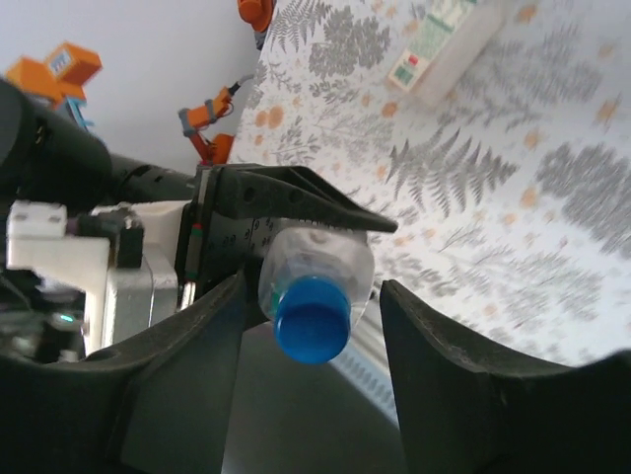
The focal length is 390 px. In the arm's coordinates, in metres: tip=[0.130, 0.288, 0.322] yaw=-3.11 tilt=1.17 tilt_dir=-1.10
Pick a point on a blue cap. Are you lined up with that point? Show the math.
Blue cap: pixel (312, 321)
Where the gripper would land, going straight down: (313, 285)
Offset right in the picture: about 0.001 m
Offset up in the picture: about -0.013 m
Picture right, in the arm's axes = (cos(yaw), sin(yaw)) = (cos(-3.11), sin(-3.11)) = (-1.000, -0.032)
Picture up, in the arm's axes = (-sin(yaw), cos(yaw)) = (0.032, -1.000)
Move = offset right * picture right + offset up * picture up = 0.001 * (-1.000, -0.032) + (-0.013) * (0.032, -1.000) = (-0.001, 0.013) m
Target = tip + move = (0.130, 0.288) + (-0.001, 0.013) = (0.129, 0.301) m
Length of the move = sqrt((-0.001)^2 + 0.013^2) = 0.013 m
Lined up (within 0.02 m)? 0.013 < 0.02, so yes
